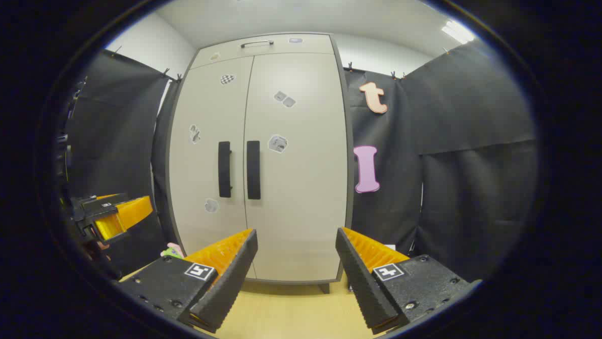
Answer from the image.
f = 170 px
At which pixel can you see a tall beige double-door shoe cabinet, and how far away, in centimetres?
<298, 185>, 35 cm
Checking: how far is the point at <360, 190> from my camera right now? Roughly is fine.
83 cm
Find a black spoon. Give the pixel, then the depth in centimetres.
not in view
